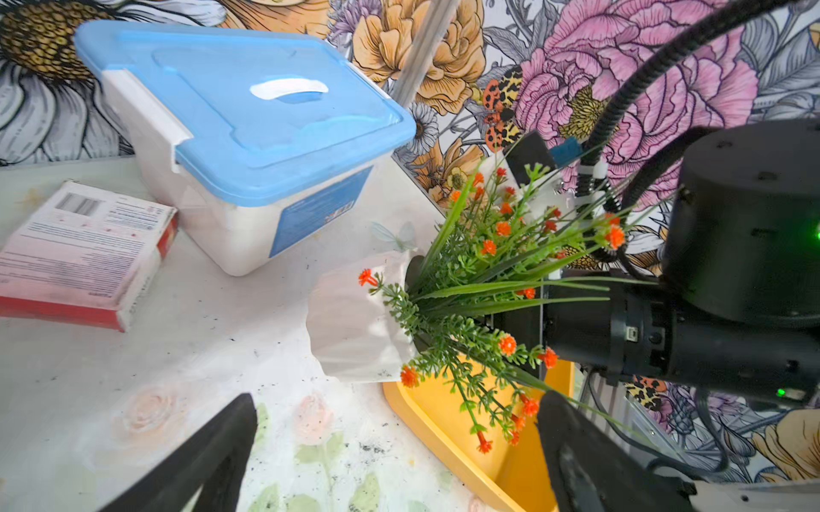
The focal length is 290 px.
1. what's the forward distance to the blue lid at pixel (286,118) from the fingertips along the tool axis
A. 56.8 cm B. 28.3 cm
B
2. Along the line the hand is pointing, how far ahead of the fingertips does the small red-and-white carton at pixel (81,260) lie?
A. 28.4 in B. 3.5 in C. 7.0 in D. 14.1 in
C
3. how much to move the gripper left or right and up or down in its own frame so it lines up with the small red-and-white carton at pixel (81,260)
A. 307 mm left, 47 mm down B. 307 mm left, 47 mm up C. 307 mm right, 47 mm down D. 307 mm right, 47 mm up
A
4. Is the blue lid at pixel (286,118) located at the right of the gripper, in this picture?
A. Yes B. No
B
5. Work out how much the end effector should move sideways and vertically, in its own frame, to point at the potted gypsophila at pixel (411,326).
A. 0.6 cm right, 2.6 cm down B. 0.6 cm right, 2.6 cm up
A
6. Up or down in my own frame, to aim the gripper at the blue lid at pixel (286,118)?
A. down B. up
B
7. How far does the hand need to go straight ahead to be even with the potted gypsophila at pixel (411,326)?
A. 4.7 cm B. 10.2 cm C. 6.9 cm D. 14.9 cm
C
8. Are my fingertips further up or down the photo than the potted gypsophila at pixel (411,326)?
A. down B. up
A
